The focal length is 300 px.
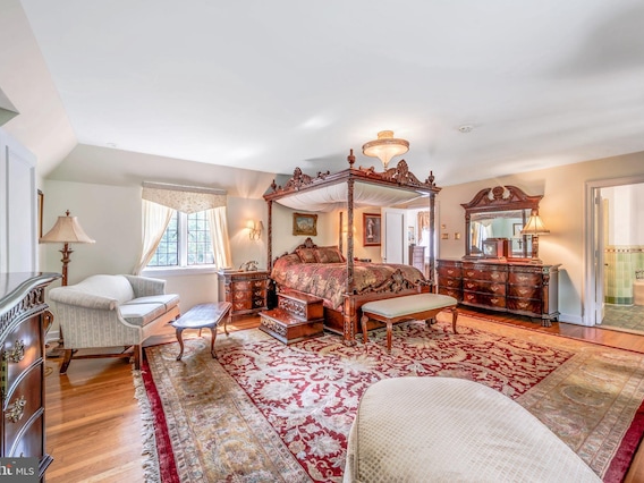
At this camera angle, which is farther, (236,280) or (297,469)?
(236,280)

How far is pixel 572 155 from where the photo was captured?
4114 mm

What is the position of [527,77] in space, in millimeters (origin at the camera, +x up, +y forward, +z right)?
(1206, 2183, 1514)

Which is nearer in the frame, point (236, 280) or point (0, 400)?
point (0, 400)

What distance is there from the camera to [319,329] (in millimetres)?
3885

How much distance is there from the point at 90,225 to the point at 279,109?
3327 millimetres

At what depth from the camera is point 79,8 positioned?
1.53 metres

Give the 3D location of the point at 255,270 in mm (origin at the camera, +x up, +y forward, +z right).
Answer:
(-508, 5199, -1163)

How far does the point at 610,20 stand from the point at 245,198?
481 centimetres

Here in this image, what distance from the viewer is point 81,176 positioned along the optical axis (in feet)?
13.1

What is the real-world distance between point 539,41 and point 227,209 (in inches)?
179

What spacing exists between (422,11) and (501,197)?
4497mm

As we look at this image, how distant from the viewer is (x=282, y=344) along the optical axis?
3564 mm

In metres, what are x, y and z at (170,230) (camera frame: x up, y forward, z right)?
(0.18, 4.90, -2.50)

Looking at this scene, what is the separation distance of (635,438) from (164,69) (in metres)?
3.97

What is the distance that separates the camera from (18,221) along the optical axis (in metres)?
2.09

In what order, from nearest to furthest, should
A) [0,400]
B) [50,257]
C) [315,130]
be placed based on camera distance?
[0,400] → [315,130] → [50,257]

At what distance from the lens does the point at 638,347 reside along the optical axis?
11.3 feet

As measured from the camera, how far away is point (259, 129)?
321cm

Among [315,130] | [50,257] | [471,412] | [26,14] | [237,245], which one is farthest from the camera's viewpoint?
[237,245]

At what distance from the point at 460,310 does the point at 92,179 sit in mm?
6168

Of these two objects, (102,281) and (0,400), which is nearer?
(0,400)

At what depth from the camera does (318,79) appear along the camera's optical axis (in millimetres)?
2237
